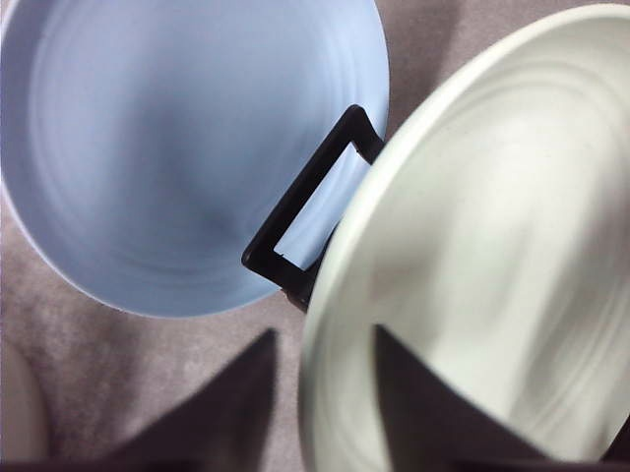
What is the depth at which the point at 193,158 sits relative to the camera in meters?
0.231

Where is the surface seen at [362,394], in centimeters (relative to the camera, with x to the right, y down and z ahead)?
(1.2, 4.7, 13.2)

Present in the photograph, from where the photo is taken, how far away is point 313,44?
241 millimetres

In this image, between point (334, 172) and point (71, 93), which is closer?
point (71, 93)

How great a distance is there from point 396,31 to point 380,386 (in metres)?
0.302

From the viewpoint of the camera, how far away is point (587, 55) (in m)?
0.133

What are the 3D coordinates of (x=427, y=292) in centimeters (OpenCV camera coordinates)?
(3.5, 1.9, 15.0)

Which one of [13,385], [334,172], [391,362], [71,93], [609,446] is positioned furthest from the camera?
[13,385]

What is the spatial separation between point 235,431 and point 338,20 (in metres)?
0.215

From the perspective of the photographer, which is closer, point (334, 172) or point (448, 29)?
point (334, 172)

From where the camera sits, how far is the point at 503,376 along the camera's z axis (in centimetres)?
18.7

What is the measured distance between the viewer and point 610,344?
0.661 feet

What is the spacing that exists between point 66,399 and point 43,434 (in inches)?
1.35

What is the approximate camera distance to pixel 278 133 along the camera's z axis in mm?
254

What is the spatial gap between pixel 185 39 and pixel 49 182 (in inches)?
3.39

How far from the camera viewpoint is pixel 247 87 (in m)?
0.233

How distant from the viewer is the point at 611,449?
0.654 feet
